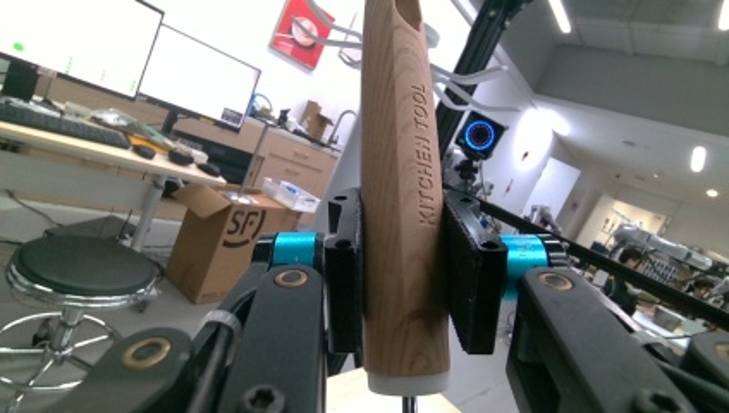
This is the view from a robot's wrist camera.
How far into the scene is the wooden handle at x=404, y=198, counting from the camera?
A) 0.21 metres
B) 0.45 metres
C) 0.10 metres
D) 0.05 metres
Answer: C)
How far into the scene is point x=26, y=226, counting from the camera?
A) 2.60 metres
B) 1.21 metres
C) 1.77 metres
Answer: C)
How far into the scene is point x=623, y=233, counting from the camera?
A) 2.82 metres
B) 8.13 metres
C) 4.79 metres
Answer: A)
